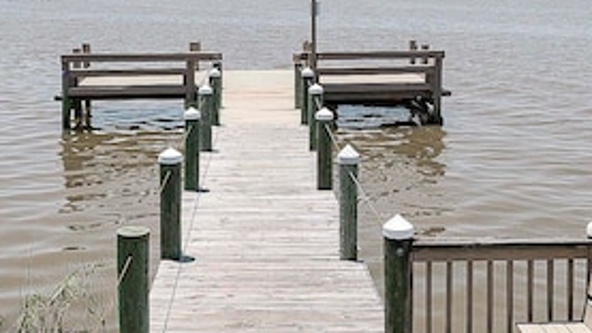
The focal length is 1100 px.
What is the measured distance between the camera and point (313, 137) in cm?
1491

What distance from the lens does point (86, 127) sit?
74.8 feet

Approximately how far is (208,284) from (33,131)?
1459 centimetres

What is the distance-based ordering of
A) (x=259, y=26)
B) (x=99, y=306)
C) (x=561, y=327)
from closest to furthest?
(x=561, y=327) → (x=99, y=306) → (x=259, y=26)

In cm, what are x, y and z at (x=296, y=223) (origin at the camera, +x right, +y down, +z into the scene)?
(0, 56, 1085)

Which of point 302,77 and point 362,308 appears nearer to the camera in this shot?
point 362,308

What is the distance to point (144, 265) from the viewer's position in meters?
6.75

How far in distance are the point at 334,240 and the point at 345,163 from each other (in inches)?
39.4

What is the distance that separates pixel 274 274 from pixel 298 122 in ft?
29.8

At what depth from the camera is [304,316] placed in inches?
315

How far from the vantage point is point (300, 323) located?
25.8 feet

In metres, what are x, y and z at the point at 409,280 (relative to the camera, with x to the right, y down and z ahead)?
(0.68, 0.69, 6.69)

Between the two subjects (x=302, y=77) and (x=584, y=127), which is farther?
(x=584, y=127)

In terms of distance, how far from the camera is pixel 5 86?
31.0 m

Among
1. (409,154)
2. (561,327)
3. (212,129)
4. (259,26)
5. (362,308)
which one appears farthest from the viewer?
(259,26)

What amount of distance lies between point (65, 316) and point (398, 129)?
13.6 meters

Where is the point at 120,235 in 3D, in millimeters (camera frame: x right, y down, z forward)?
(-1069, 423, 6645)

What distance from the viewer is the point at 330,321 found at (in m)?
7.91

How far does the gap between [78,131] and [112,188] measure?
18.8 feet

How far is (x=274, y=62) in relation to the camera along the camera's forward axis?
1572 inches

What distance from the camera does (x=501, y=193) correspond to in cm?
1667

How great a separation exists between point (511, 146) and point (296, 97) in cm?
417

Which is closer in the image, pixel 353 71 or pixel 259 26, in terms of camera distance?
pixel 353 71
